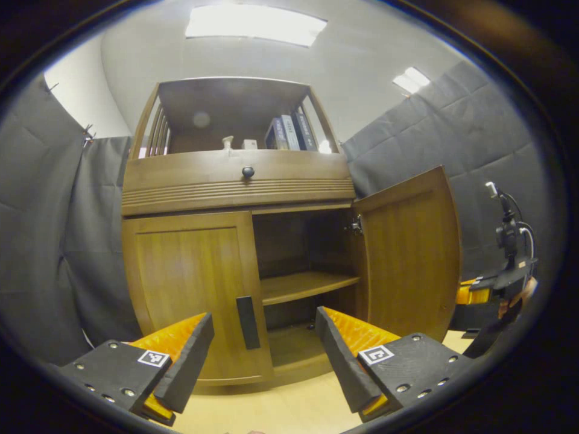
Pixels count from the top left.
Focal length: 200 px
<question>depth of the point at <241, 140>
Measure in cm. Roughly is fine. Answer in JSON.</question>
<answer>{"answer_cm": 91}</answer>
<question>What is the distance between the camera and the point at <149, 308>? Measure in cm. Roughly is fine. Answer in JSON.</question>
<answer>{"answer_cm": 28}</answer>
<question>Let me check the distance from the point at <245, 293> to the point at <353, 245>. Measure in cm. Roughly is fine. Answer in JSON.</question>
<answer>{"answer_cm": 34}</answer>
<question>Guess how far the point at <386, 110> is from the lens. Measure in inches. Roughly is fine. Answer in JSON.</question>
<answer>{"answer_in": 46}</answer>
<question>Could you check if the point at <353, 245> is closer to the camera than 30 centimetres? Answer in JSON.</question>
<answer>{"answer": false}</answer>
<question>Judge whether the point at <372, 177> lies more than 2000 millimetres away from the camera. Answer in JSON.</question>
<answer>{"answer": false}</answer>
